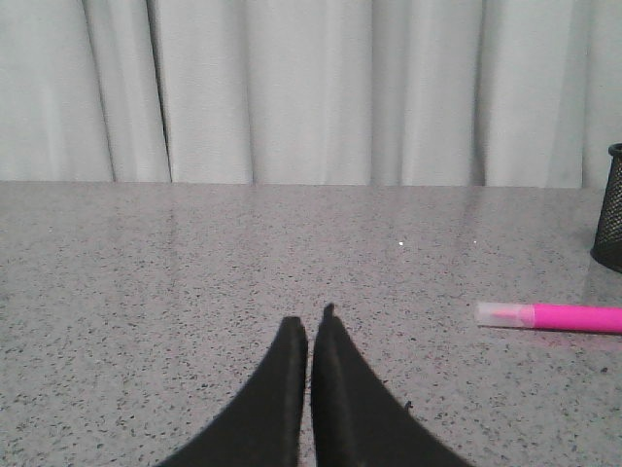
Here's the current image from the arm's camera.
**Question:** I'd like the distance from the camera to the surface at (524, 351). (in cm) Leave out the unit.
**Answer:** 29.6

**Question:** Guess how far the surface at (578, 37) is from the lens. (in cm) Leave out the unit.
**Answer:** 58.6

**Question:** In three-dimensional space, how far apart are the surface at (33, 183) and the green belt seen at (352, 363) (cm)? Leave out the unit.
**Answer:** not in frame

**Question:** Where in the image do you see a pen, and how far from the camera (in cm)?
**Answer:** (548, 317), 31.4cm

